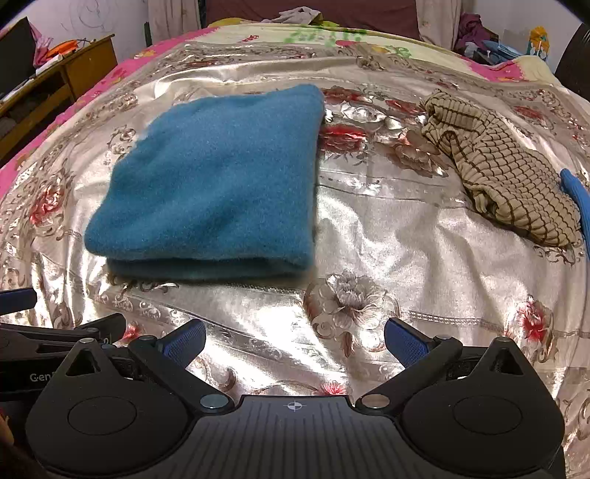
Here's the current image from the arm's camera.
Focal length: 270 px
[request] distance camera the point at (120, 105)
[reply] 46.1cm
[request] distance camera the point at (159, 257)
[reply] 21.6cm
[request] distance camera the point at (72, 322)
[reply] 20.6cm
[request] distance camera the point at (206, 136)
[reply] 26.5cm
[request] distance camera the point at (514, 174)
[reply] 30.7cm
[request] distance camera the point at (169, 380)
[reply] 6.2cm
